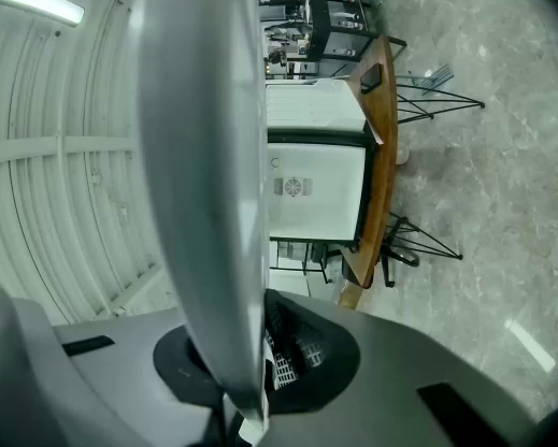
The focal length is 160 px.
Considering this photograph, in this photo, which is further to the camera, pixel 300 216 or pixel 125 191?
pixel 125 191

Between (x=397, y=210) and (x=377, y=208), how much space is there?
1117 mm

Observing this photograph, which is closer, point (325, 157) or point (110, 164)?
point (325, 157)

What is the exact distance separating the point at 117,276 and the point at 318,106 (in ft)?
7.641

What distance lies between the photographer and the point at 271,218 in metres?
0.870

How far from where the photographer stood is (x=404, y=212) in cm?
129.4

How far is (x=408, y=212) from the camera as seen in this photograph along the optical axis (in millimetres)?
1253

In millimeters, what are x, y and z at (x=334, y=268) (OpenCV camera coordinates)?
(869, 693, 2466)

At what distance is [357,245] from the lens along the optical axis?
717mm

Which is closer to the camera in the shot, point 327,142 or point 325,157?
point 327,142

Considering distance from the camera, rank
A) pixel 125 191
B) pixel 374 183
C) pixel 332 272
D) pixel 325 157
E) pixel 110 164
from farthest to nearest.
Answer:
1. pixel 332 272
2. pixel 125 191
3. pixel 110 164
4. pixel 325 157
5. pixel 374 183

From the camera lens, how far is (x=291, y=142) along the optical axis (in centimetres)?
53.6

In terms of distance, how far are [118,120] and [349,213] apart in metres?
2.255

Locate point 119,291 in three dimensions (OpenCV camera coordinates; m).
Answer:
(-1.764, 0.831, 1.276)

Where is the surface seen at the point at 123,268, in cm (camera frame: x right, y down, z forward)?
(-175.1, 55.8, 134.8)

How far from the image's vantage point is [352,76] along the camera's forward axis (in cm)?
60.8

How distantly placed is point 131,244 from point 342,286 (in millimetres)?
2700

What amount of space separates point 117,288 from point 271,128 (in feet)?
7.217

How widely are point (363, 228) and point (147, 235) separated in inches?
87.79

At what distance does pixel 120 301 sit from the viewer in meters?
1.198

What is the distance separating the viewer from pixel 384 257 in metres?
1.448

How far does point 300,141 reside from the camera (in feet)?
1.714

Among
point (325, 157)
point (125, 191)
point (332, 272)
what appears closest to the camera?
point (325, 157)
